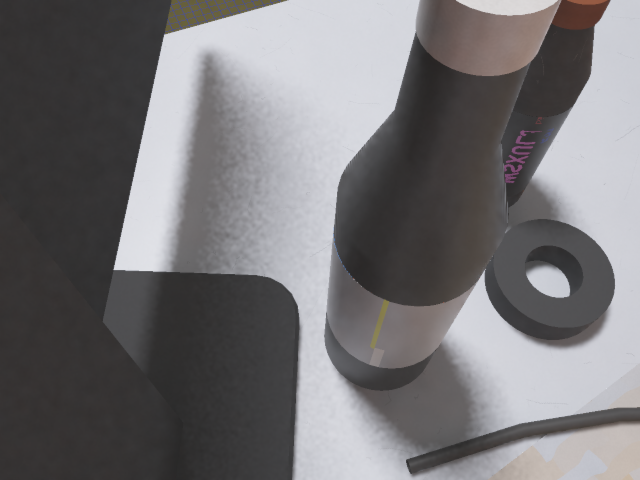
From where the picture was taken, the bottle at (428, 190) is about 17.3 centimetres away.
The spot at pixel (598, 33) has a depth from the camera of 45.0 centimetres.
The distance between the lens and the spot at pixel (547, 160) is 39.2 centimetres.
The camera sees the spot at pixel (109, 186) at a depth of 25.5 centimetres.
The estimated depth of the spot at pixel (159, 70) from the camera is 42.1 centimetres.
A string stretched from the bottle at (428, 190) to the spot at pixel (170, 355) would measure 19.2 centimetres.
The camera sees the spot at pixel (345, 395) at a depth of 31.5 centimetres.
